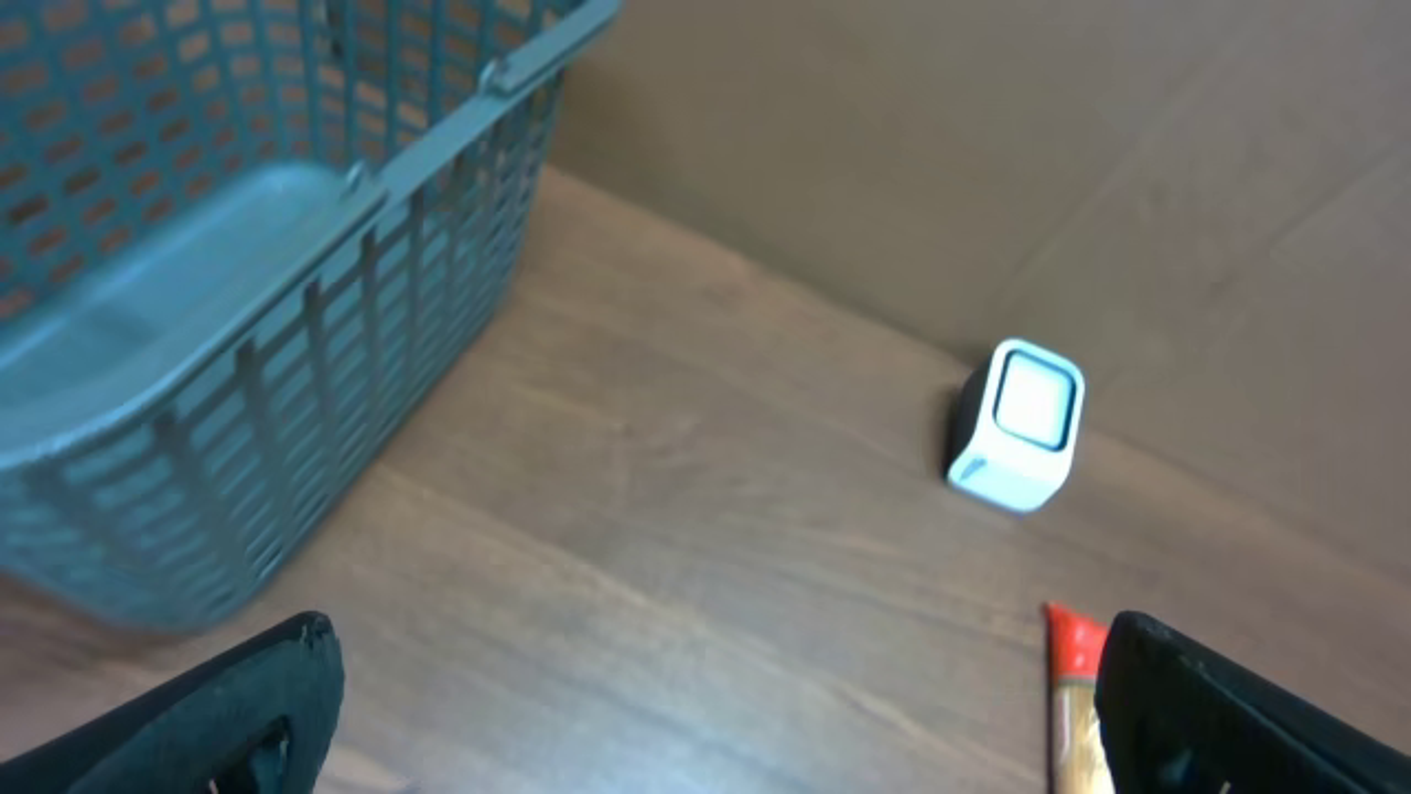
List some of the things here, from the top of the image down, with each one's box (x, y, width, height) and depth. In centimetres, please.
- blue plastic basket: [0, 0, 617, 631], 54.3 cm
- white and black cube: [946, 340, 139, 172], 61.1 cm

